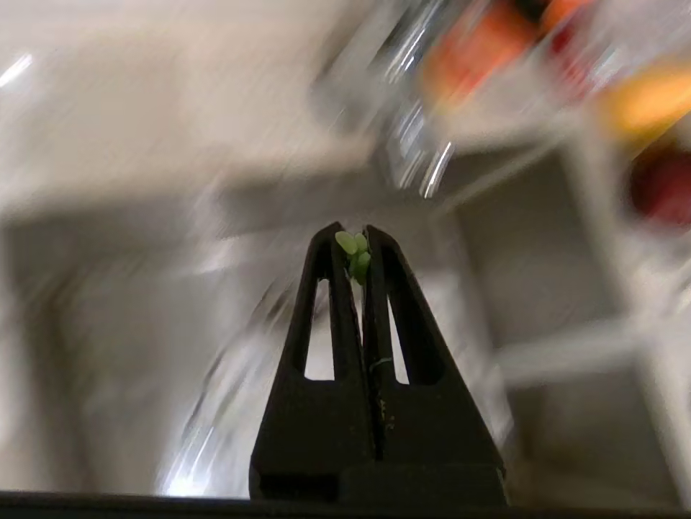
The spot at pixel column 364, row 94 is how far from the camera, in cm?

Close to 30.8 cm.

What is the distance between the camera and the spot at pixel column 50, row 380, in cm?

Depth: 25.9 cm.

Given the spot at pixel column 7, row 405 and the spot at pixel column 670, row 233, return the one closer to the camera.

It's the spot at pixel column 7, row 405.

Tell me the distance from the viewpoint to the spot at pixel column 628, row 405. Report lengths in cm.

Close to 47.0 cm.

